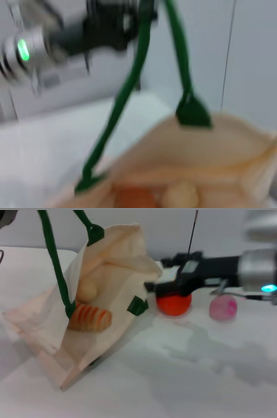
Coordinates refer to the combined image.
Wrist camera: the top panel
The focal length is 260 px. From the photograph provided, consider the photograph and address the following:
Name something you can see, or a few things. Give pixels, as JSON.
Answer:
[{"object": "strap", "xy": [130, 82]}, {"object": "bag", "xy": [207, 148]}]

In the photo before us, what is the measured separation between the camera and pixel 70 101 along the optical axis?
2.488 feet
